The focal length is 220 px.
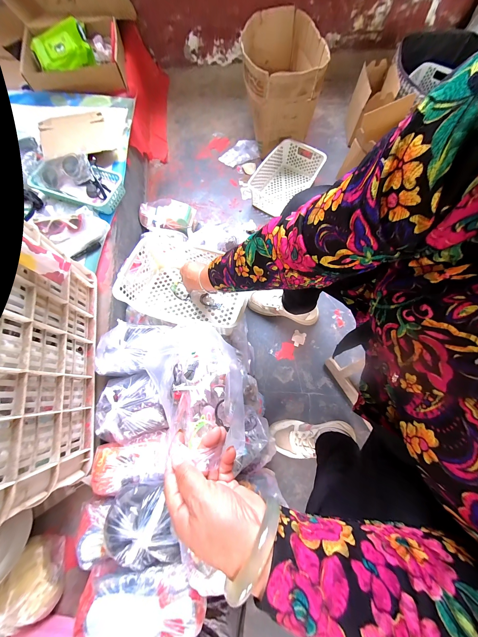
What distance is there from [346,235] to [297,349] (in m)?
0.561

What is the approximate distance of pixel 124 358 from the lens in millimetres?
471

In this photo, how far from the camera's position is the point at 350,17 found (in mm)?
1058

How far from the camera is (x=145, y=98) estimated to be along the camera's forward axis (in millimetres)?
1003

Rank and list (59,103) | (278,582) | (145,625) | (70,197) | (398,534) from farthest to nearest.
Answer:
(59,103) → (70,197) → (145,625) → (398,534) → (278,582)

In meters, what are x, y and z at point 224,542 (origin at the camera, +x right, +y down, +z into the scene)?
(-0.011, 0.178, 0.173)

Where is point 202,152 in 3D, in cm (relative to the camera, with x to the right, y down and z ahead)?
(-16.8, -76.8, 101.4)

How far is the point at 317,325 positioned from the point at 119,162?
2.842ft

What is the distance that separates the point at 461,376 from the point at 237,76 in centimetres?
170.3

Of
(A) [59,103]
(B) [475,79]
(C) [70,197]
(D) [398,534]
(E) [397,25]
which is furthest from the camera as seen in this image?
(E) [397,25]

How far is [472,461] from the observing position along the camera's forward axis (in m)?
0.164

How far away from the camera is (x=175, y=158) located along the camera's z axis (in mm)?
1012

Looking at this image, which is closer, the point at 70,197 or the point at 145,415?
the point at 145,415

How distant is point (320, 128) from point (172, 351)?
1.235 meters

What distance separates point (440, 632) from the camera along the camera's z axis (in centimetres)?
15.6

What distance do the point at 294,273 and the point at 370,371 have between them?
0.665 feet

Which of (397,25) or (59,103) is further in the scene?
(397,25)

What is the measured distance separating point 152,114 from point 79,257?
918mm

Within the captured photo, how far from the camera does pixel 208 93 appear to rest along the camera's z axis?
1.195 m

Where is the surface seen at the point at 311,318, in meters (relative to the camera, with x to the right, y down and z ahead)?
(0.236, -0.001, 0.707)

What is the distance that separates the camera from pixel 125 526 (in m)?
0.362

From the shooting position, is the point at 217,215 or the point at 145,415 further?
the point at 217,215

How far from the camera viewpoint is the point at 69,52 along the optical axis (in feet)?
2.695
